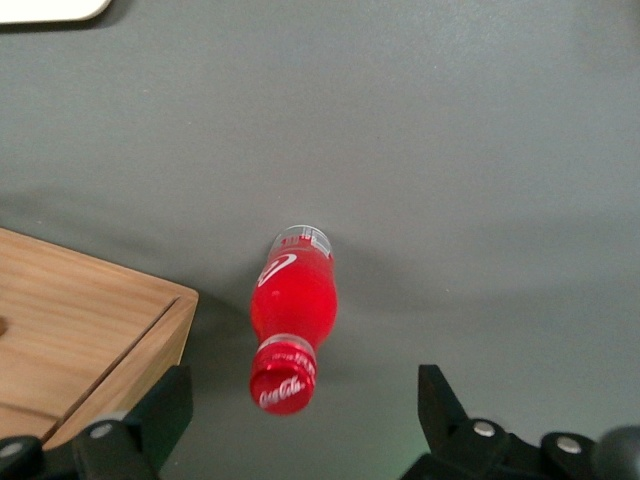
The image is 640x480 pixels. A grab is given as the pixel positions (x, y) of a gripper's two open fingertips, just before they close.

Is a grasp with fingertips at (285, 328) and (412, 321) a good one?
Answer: No

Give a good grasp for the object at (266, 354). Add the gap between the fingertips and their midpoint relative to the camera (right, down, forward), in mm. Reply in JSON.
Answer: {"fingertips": [[222, 340], [349, 341]], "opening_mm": 59, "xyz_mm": [-18, 46, 178]}

